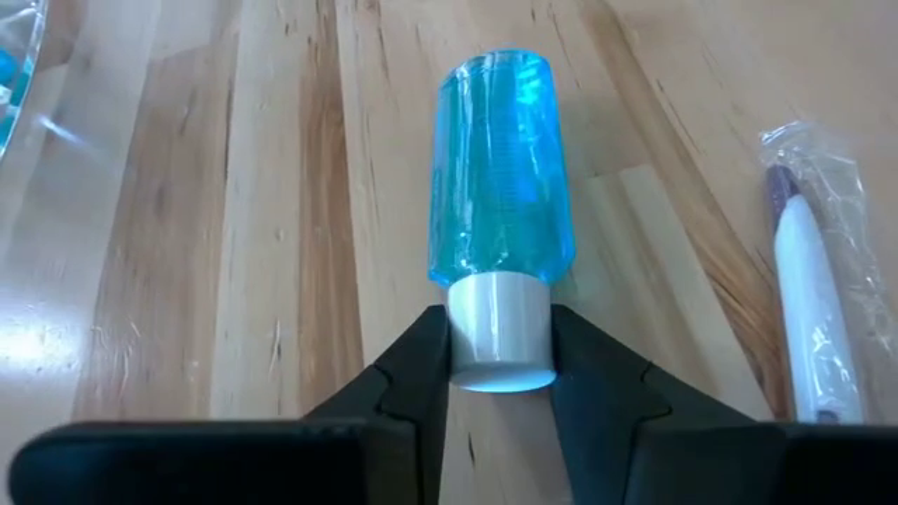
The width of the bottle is three centimetres.
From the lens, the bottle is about ten centimetres away.
